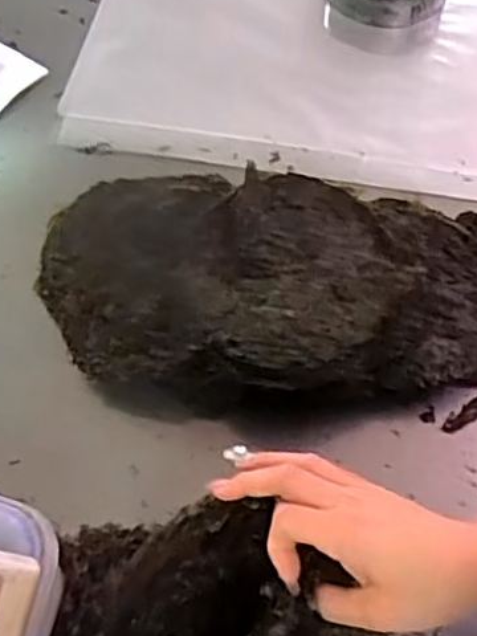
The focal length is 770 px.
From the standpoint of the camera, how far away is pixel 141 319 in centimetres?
77.8

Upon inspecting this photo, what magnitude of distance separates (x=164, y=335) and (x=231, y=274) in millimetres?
93

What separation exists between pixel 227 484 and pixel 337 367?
9.02 inches

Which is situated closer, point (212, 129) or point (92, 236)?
point (92, 236)

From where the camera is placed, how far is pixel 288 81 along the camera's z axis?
0.978 metres

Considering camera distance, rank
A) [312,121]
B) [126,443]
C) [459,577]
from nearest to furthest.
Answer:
[459,577]
[126,443]
[312,121]

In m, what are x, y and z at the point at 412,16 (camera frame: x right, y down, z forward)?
(0.234, -0.405, 1.003)

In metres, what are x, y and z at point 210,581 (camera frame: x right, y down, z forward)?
(-0.018, 0.181, 0.548)

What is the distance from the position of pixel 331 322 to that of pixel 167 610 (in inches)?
11.11

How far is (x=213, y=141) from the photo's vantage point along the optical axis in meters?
0.949

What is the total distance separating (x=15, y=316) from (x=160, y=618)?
16.56 inches

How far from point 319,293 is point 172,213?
0.191 meters

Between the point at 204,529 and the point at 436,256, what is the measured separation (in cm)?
40.5

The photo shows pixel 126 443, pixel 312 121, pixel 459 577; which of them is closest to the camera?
pixel 459 577

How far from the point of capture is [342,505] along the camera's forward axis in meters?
0.461

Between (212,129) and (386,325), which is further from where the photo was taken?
(212,129)

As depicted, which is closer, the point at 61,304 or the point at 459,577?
the point at 459,577

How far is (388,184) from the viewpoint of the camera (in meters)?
0.918

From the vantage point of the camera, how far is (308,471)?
48.3 cm

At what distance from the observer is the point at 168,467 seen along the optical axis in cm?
76.8

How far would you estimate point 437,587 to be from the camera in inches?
16.95

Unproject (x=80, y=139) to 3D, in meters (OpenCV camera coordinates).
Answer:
(-0.192, -0.220, 0.964)

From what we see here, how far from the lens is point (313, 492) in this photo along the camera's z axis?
0.472 meters
